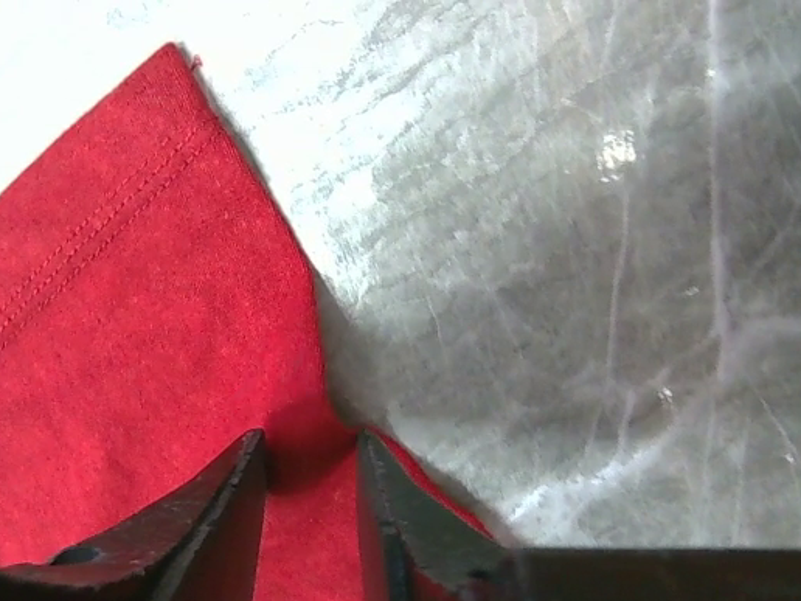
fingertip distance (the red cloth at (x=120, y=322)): 6.5 cm.
